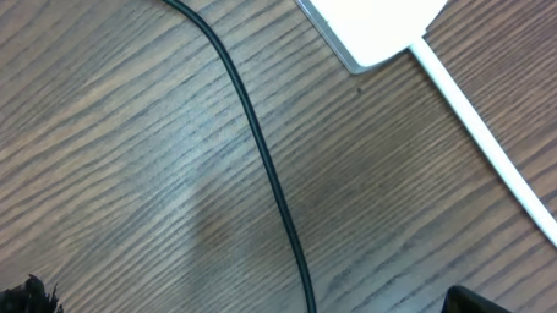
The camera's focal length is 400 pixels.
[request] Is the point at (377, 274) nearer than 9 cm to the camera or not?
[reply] no
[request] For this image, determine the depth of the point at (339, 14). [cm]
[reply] 18.9
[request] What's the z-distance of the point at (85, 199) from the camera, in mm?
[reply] 214
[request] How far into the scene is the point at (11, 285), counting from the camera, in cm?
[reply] 21.5
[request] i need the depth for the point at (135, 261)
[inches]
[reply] 8.5
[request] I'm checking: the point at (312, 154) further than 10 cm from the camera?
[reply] yes
